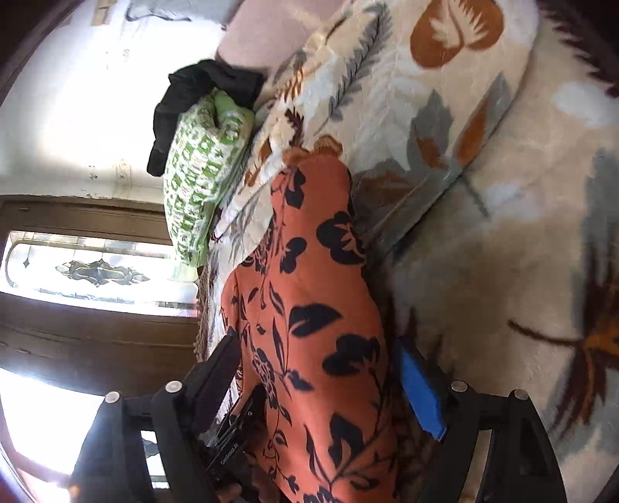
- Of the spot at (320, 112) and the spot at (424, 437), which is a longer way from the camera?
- The spot at (320, 112)
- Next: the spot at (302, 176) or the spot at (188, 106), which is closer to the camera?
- The spot at (302, 176)
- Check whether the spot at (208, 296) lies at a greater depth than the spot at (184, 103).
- Yep
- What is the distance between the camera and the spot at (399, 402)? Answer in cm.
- ~12.9 centimetres
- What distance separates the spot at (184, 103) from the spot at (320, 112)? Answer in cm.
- ~45.5 centimetres
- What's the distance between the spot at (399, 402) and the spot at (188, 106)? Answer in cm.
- ~72.4 centimetres
